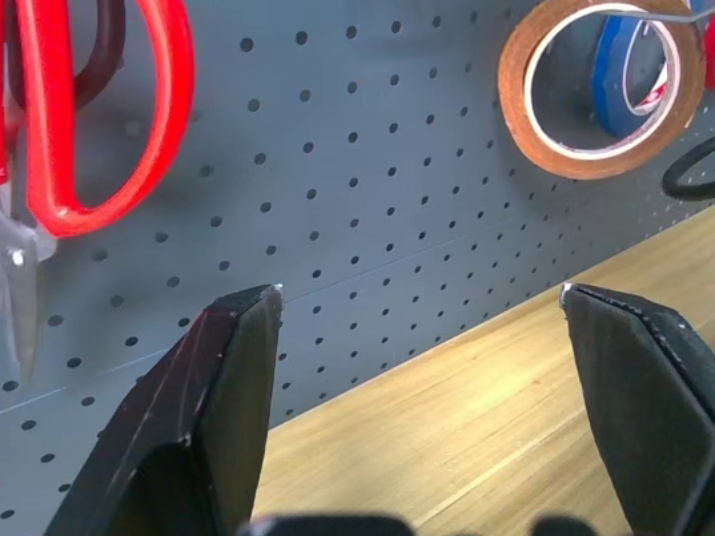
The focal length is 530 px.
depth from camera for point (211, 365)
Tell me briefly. Point (211, 365) sits about 7.2 cm away.
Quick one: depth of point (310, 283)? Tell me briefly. Estimated at 29.6 cm.
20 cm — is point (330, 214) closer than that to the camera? no
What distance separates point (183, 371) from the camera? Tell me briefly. Looks like 7.2 cm.
